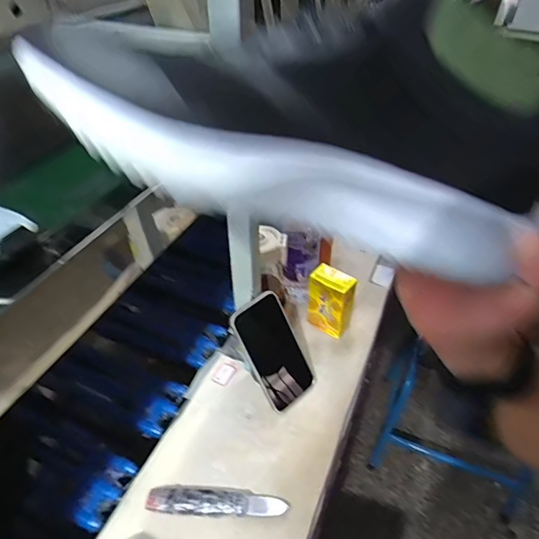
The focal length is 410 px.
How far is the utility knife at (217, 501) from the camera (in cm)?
50.4
